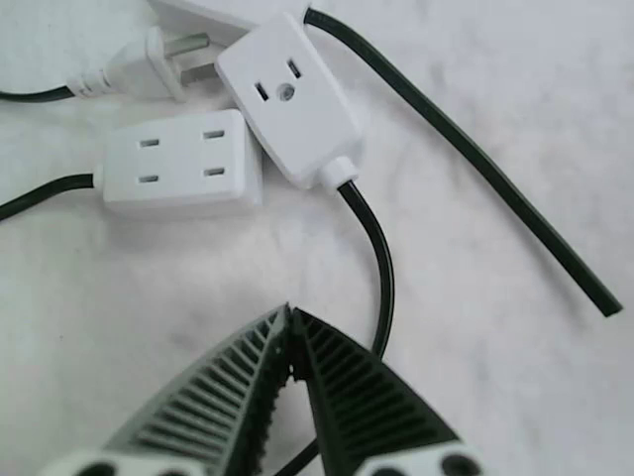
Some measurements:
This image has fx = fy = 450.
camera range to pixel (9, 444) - 155 mm
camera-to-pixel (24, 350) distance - 161 mm
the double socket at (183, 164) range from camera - 137 mm
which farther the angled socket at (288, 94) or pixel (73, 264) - pixel (73, 264)
